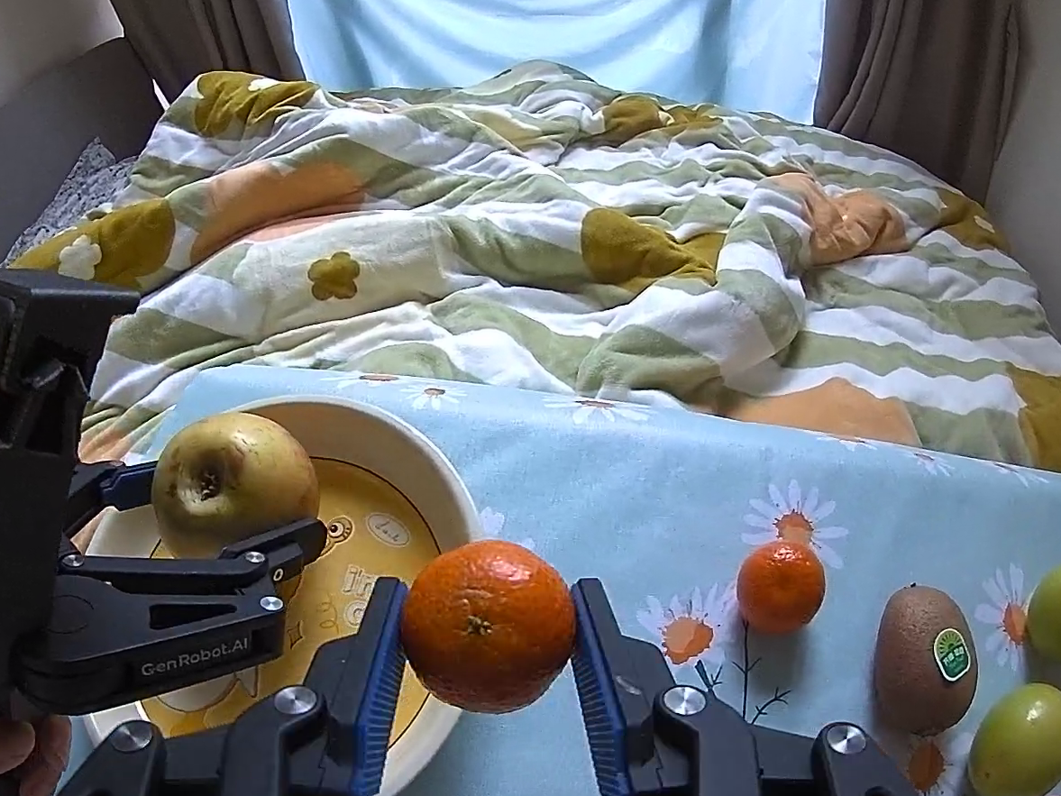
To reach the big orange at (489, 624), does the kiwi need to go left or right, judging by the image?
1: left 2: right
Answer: 1
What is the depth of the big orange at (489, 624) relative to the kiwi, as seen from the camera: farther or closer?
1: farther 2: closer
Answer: 2
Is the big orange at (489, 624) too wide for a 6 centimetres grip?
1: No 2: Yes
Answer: 1
